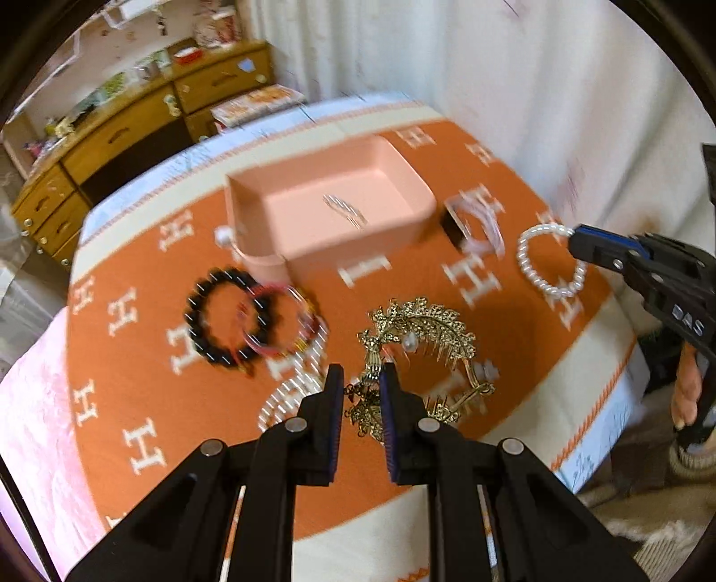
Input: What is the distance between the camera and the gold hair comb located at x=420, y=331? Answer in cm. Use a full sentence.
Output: In camera coordinates, the gold hair comb located at x=420, y=331 has a depth of 12.8 cm.
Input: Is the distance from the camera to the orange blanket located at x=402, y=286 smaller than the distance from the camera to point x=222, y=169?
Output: Yes.
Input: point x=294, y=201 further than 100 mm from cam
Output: Yes.
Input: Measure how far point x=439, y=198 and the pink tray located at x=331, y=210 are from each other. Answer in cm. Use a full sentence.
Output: The pink tray located at x=331, y=210 lies at a distance from point x=439, y=198 of about 12.5 cm.
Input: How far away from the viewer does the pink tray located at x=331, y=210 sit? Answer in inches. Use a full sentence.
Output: Seen from the camera, the pink tray located at x=331, y=210 lies at a depth of 10.9 in.
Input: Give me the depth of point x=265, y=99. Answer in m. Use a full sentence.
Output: The distance from the camera to point x=265, y=99 is 0.625 m.
